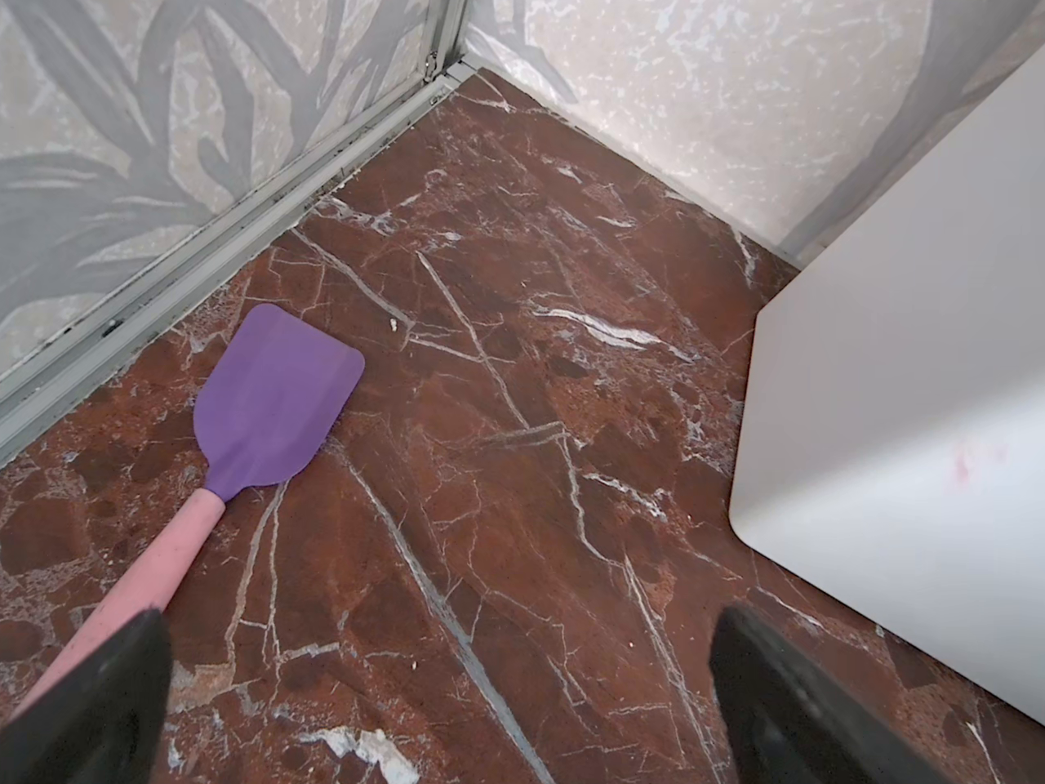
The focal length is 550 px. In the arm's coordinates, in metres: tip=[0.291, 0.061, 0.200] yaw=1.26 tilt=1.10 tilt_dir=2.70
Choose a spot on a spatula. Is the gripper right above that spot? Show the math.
Spatula: pixel (284, 378)
Where the gripper would land: (328, 710)
Gap right in the image ~ -0.042 m
Gap up in the image ~ 0.142 m
Image right, in the arm's axes = (cos(yaw), sin(yaw)) = (cos(1.26), sin(1.26)) = (0.306, 0.952)
Image up, in the arm's axes = (-sin(yaw), cos(yaw)) = (-0.952, 0.306)
Move = gap right * image right + gap up * image up = -0.042 * (0.306, 0.952) + 0.142 * (-0.952, 0.306) = (-0.148, 0.003) m
Goal = tip + move = (0.291, 0.061) + (-0.148, 0.003) = (0.143, 0.064) m
Distance to move = sqrt((-0.148)**2 + 0.003**2) = 0.148 m
Lined up (within 0.02 m)? 0.148 >= 0.02, so no
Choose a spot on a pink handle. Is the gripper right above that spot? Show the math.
Pink handle: pixel (148, 585)
Where the gripper would land: (328, 710)
Gap right in the image ~ -0.084 m
Gap up in the image ~ 0.041 m
Image right, in the arm's axes = (cos(yaw), sin(yaw)) = (cos(1.26), sin(1.26)) = (0.306, 0.952)
Image up, in the arm's axes = (-sin(yaw), cos(yaw)) = (-0.952, 0.306)
Move = gap right * image right + gap up * image up = -0.084 * (0.306, 0.952) + 0.041 * (-0.952, 0.306) = (-0.065, -0.067) m
Goal = tip + move = (0.291, 0.061) + (-0.065, -0.067) = (0.226, -0.006) m
Distance to move = sqrt((-0.065)**2 + (-0.067)**2) = 0.093 m
Lined up (within 0.02 m)? 0.093 >= 0.02, so no
